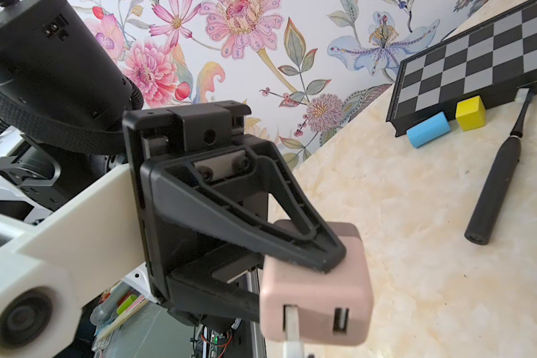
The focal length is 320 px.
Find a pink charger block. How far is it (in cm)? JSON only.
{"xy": [333, 298], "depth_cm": 10.4}
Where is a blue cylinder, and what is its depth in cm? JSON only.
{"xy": [433, 127], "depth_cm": 47.0}
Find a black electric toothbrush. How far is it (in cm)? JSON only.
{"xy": [499, 176], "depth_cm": 36.0}
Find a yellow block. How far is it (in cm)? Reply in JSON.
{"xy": [471, 109], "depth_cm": 43.2}
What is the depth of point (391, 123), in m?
0.530
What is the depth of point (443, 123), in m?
0.462
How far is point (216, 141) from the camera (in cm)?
15.6
